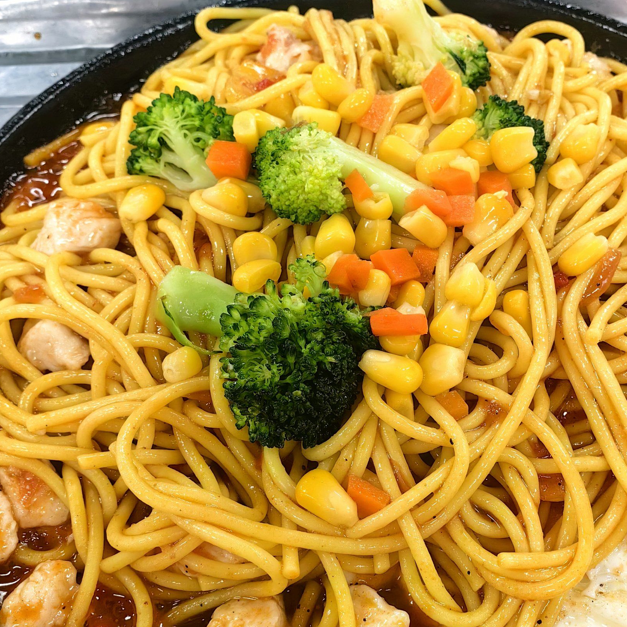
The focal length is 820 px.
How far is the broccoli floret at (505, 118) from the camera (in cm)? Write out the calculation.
Opposite edges: (474, 112), (546, 154)
True size ≈ 2.3 cm
Size in the image = √((546 − 474)² + (154 − 112)²) = 83 px
Distance = focal length × true size / size in the image = 820 × 2.3 / 83 = 22.7 cm
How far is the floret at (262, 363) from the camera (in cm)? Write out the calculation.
Opposite edges: (171, 331), (371, 332)
True size ≈ 4.3 cm
Size in the image = √((371 − 171)² + (332 − 331)²) = 200 px
Distance = focal length × true size / size in the image = 820 × 4.3 / 200 = 17.6 cm
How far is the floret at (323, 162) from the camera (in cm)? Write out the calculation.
Opposite edges: (261, 137), (403, 212)
True size ≈ 4.1 cm
Size in the image = √((403 − 261)² + (212 − 137)²) = 161 px
Distance = focal length × true size / size in the image = 820 × 4.1 / 161 = 20.9 cm
